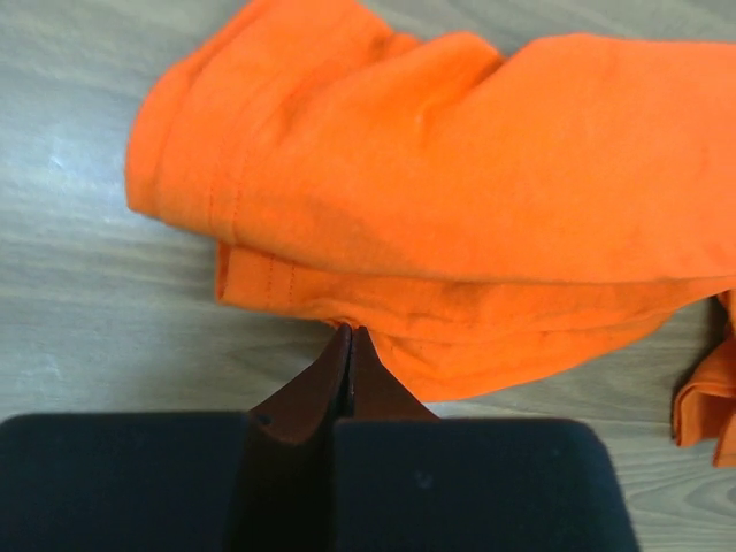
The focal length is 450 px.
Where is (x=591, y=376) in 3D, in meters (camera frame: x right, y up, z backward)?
(0.107, -0.046, -0.217)

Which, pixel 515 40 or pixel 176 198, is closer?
pixel 176 198

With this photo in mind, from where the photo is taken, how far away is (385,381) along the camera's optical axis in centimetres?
9.8

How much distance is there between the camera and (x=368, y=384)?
0.316 ft

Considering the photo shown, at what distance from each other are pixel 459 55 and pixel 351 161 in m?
0.059

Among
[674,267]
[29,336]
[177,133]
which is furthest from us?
[674,267]

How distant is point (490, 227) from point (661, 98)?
105 millimetres

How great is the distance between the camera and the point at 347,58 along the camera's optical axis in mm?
142

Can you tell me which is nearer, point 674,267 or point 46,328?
point 46,328

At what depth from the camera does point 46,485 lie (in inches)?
1.21

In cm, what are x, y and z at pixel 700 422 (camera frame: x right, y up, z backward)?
(17.5, -7.5, -23.6)

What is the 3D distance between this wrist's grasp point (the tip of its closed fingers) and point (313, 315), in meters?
0.016

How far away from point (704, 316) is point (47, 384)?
29.7 cm

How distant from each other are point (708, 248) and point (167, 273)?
20.3 cm

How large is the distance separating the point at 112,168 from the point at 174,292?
4.3cm

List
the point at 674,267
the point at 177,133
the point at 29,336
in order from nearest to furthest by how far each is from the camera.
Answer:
the point at 177,133, the point at 29,336, the point at 674,267

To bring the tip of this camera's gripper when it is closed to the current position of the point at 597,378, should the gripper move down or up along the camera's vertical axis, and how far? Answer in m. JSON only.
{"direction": "down", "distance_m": 0.029}

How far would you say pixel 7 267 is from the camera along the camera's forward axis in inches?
5.26

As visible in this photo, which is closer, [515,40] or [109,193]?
[109,193]

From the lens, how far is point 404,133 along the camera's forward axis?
14.3cm

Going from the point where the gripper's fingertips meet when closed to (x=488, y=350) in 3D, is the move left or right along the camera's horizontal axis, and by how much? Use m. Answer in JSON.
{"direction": "right", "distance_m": 0.055}

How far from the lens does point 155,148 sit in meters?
0.117

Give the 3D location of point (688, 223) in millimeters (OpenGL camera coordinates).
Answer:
(125, 23, -176)

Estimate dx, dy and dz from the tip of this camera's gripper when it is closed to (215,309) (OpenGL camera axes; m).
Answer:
(-0.047, 0.009, -0.006)

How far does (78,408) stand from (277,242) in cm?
8.7

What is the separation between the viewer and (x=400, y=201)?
13.7 cm

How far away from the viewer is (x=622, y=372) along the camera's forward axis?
224 mm
